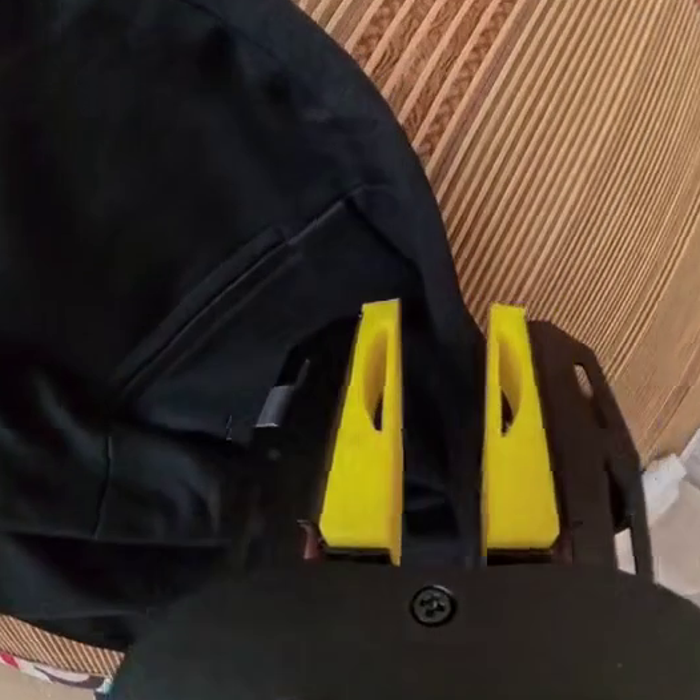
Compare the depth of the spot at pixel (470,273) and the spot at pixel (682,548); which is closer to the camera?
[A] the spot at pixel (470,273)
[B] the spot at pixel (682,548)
[A]
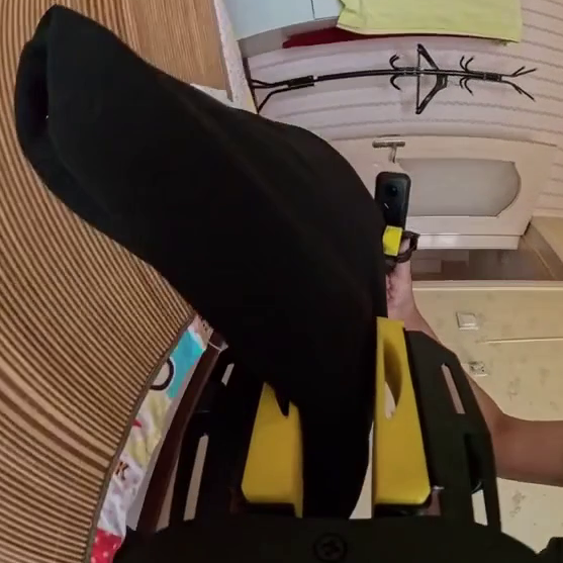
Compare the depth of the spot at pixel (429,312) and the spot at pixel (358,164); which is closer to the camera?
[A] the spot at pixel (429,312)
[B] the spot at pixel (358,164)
[A]
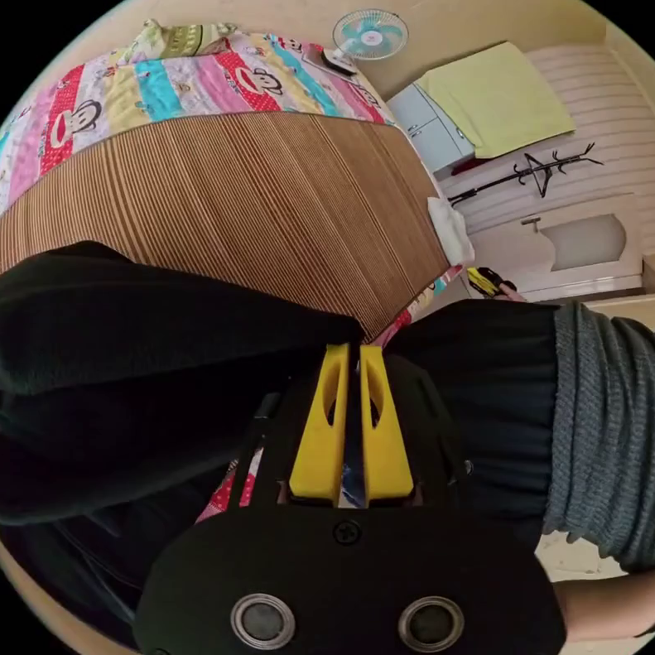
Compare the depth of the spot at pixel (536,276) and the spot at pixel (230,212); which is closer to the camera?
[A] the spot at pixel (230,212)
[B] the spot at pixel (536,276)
[A]
